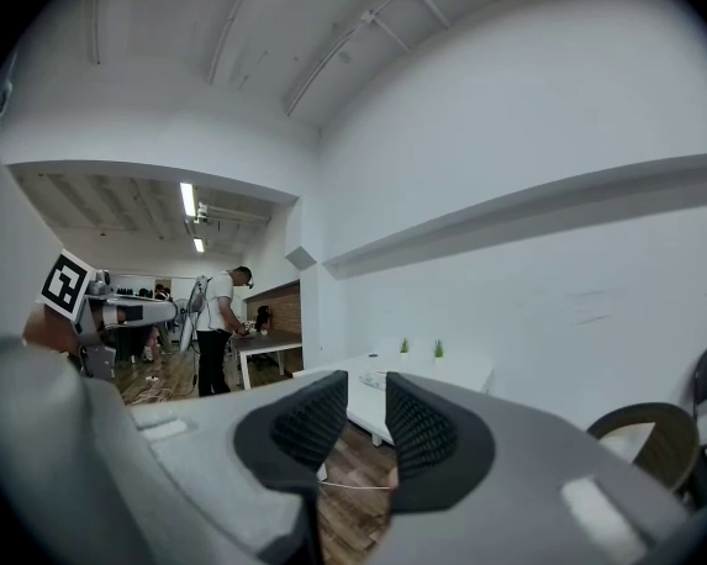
Prompt: How far from the camera would you say the surface at (317, 178) is?
Response: Estimated at 179 centimetres.

Prompt: How far from the camera would you say the surface at (351, 183) is?
Response: Estimated at 135 centimetres.

Prompt: How far from the camera would you say the surface at (207, 316) is?
Response: Estimated at 160 centimetres.

